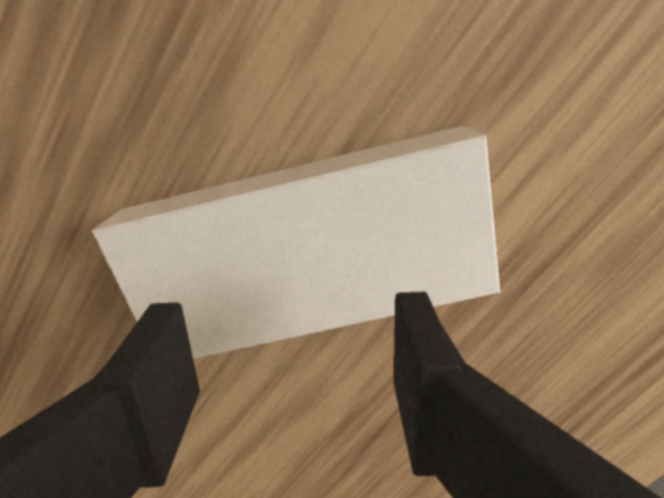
- Which lies at the greater depth: the surface at (84, 258) or the box at (313, 243)? Answer in a sentence.
- Of the surface at (84, 258) and the box at (313, 243), the more distant from the viewpoint is the surface at (84, 258).
- Which lies at the greater depth: the surface at (154, 495) or the surface at (317, 315)? Answer in a sentence.
- Of the surface at (154, 495) and the surface at (317, 315), the more distant from the viewpoint is the surface at (154, 495).
- Which lies at the greater depth: the surface at (465, 162) or the surface at (593, 320)? Answer in a sentence.
- Of the surface at (465, 162) and the surface at (593, 320), the more distant from the viewpoint is the surface at (593, 320).
- Measure the surface at (154, 495) to the box at (313, 243), straight line. Use m. Answer in a sentence.
- The surface at (154, 495) and the box at (313, 243) are 0.144 metres apart.
- Could you work out the distance between the surface at (84, 258) and the surface at (35, 84)? Use m. Answer in a sentence.
- The surface at (84, 258) and the surface at (35, 84) sit about 0.053 metres from each other.
- Give me the depth of the surface at (35, 84). Use m. Answer in a sentence.
- The surface at (35, 84) has a depth from the camera of 0.116 metres.
- Work out how far the surface at (317, 151) is from the camera's viewpoint. Use m. Answer in a sentence.
- The distance from the camera to the surface at (317, 151) is 0.126 metres.
